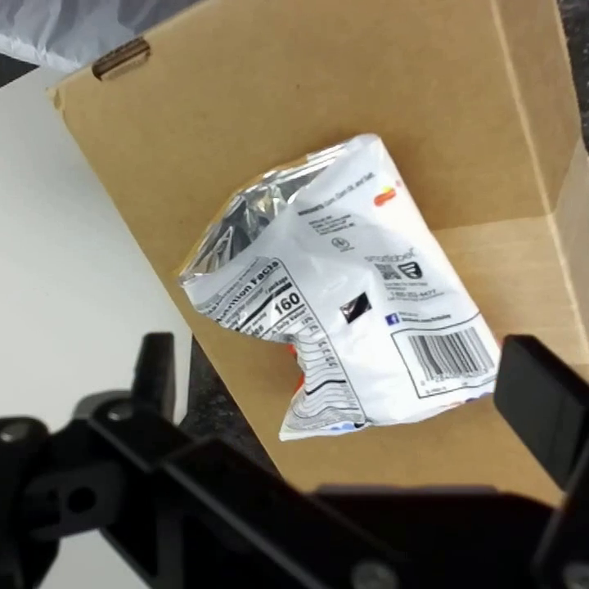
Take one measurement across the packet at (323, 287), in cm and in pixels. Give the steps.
Actual size ≈ 13.7 cm
Opposite edges: (260, 177), (402, 423)
Size in pixels = sqrt((402 - 260)^2 + (423 - 177)^2) = 284 px
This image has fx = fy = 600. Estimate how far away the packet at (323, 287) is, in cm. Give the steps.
Distance from the camera = focal length * actual size / size in pixels = 600 * 13.7 / 284 = 28.9 cm
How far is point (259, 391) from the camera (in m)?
0.383
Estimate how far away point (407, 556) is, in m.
0.074
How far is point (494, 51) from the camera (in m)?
0.199
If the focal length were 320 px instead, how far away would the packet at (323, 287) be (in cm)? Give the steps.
Distance from the camera = focal length * actual size / size in pixels = 320 * 13.7 / 284 = 15.4 cm
